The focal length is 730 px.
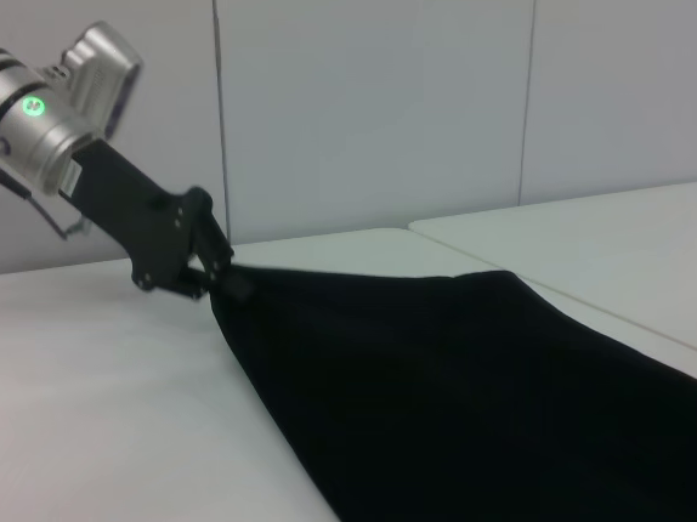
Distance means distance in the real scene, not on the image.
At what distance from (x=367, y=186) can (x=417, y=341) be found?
367 mm

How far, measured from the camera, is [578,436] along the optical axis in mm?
397

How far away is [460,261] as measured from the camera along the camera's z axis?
0.712 meters

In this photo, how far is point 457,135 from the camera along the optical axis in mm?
877

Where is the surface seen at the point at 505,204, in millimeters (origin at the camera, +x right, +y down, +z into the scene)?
(202, -73, 944)

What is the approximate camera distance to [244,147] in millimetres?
764

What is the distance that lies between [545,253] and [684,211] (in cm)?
27.8

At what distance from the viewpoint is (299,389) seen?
17.38 inches

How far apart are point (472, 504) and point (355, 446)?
71 mm

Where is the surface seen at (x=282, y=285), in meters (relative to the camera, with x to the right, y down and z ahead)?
(-0.052, 0.020, 0.577)

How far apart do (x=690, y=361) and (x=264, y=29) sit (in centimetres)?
49.6

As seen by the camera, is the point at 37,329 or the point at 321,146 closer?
the point at 37,329

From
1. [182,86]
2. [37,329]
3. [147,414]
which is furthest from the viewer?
[182,86]

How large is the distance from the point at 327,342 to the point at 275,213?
33.5cm

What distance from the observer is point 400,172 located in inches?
33.73

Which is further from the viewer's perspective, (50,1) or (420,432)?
(50,1)

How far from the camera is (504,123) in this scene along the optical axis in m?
0.903

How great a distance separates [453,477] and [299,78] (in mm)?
517

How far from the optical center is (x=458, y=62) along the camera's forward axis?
848 millimetres

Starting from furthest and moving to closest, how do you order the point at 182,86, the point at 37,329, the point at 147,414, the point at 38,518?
the point at 182,86 > the point at 37,329 > the point at 147,414 > the point at 38,518

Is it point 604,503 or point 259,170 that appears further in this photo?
point 259,170

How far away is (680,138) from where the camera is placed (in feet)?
3.430

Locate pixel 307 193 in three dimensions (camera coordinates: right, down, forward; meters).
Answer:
(-0.045, -0.075, 0.811)
